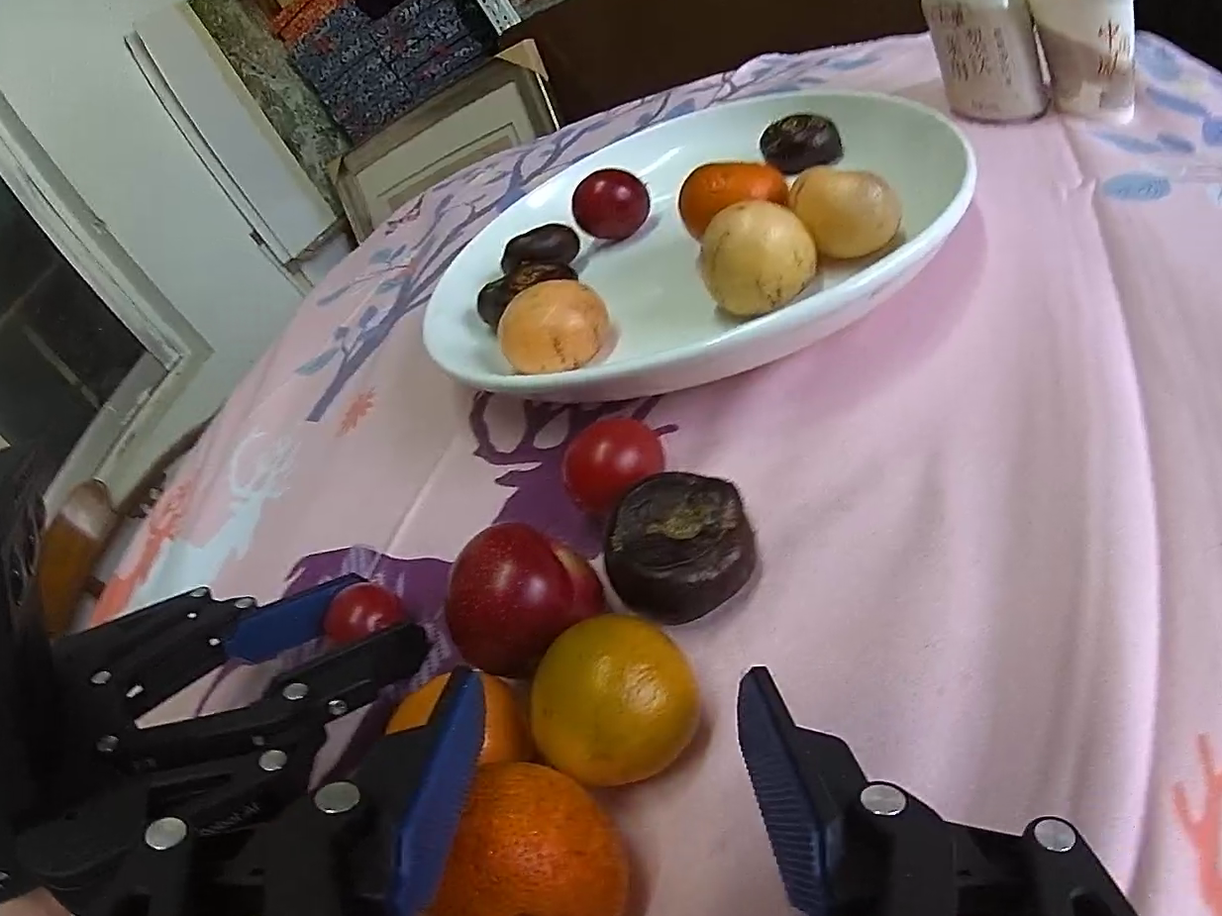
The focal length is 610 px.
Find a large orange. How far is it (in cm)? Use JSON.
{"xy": [524, 862], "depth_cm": 9.7}
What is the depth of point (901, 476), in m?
0.15
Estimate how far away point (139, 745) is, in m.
0.12
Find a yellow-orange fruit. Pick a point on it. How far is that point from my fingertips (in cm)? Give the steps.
Where the fingertips would meet: pixel (619, 696), depth ≈ 12.9 cm
Yellow-orange fruit: pixel (615, 698), depth ≈ 12.0 cm
Ahead = object depth - fingertip depth = 12.0 - 12.9 = -0.9 cm
Right of the fingertips ≈ -0.1 cm
Down from the fingertips ≈ -0.2 cm
Total distance = √(ahead² + right² + down²) = √((-0.9)² + (-0.1)² + (-0.2)²) = 0.9 cm
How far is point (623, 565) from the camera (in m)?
0.15
